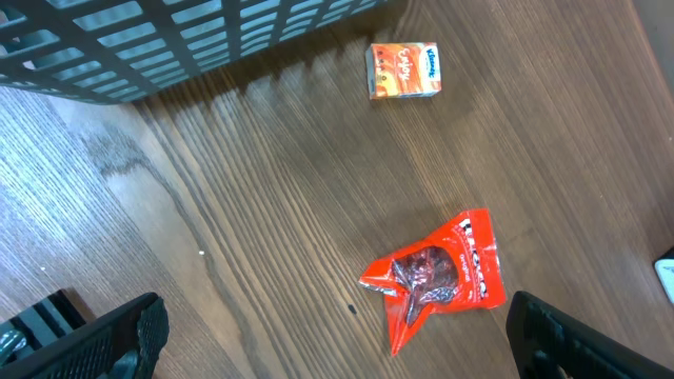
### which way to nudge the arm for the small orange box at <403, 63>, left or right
Right, I think.

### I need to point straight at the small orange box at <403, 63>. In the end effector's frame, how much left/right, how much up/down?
The gripper should go 6.7 centimetres to the right and 3.5 centimetres up.

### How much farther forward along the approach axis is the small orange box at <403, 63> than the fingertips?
29.7 centimetres along the approach axis.

